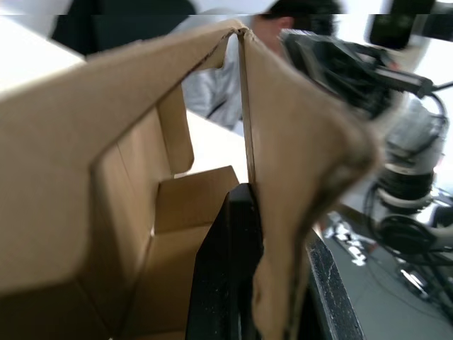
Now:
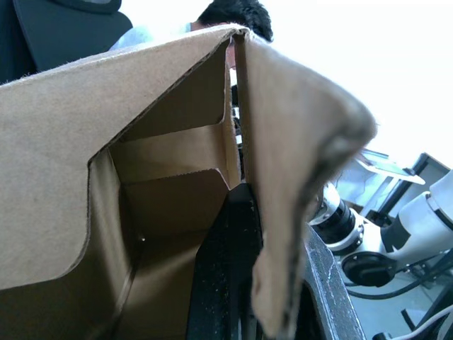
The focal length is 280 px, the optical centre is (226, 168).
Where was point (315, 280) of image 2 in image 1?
on the gripper
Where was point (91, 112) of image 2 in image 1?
moved
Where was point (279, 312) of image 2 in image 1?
moved
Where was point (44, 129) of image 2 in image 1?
moved
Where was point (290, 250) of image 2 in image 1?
on the gripper
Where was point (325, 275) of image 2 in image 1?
on the gripper
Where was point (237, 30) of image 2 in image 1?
on the gripper
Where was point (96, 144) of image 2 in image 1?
on the gripper
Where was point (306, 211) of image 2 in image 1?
on the gripper
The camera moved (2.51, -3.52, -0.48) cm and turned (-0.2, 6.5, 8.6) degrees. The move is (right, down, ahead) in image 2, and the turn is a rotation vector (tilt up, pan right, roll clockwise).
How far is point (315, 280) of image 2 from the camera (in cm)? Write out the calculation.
In image 1: it moves with the camera, so can't triangulate
Depth by eye ≈ 6.2 cm
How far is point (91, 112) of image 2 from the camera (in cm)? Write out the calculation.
In image 1: it moved, so can't triangulate
Depth by eye ≈ 5.2 cm
